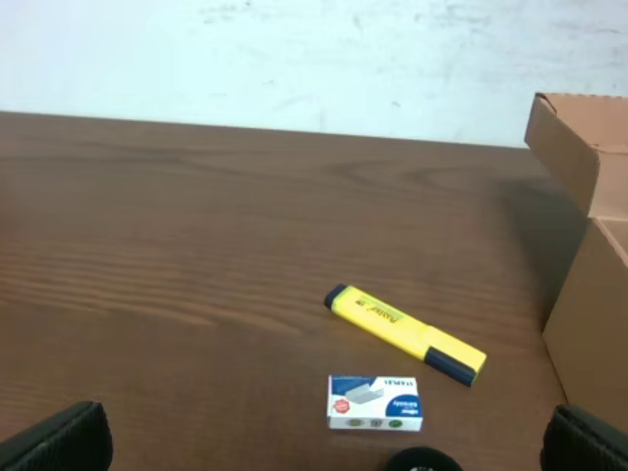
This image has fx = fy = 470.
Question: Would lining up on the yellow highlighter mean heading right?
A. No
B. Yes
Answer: B

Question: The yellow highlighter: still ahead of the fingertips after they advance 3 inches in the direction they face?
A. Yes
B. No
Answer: A

